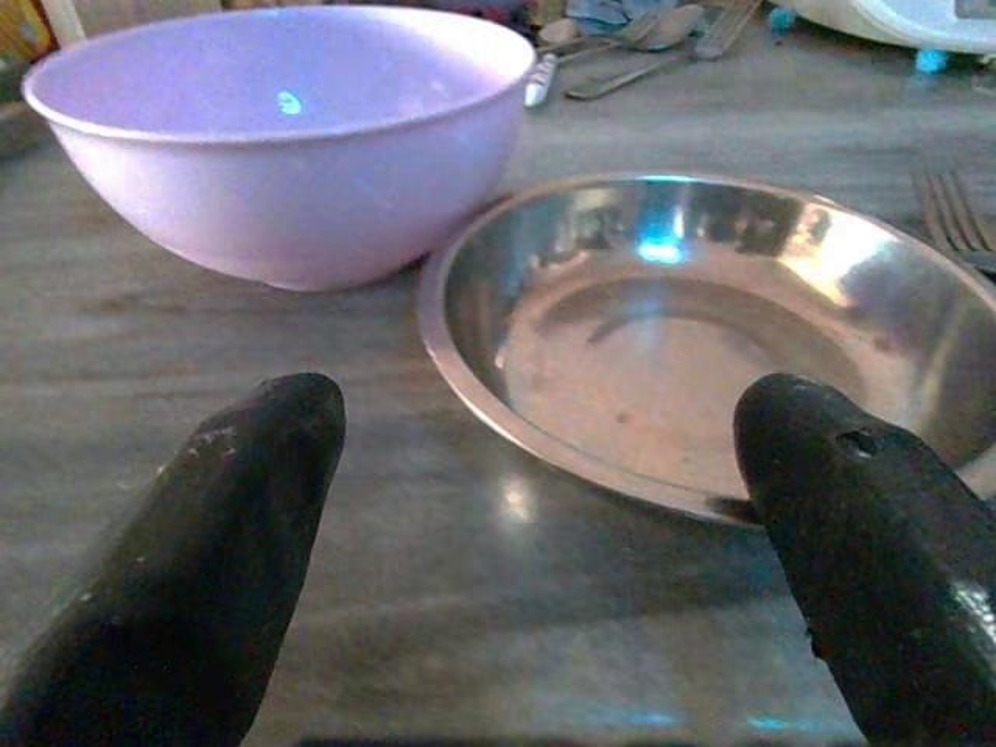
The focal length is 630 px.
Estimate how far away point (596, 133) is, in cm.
31.3
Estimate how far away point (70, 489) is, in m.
0.138
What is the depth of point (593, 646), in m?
0.114
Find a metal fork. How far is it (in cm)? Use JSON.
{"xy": [953, 218], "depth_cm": 24.2}
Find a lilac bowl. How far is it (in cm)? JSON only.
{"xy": [299, 148], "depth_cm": 13.4}
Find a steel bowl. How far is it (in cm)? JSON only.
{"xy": [603, 315], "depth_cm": 18.2}
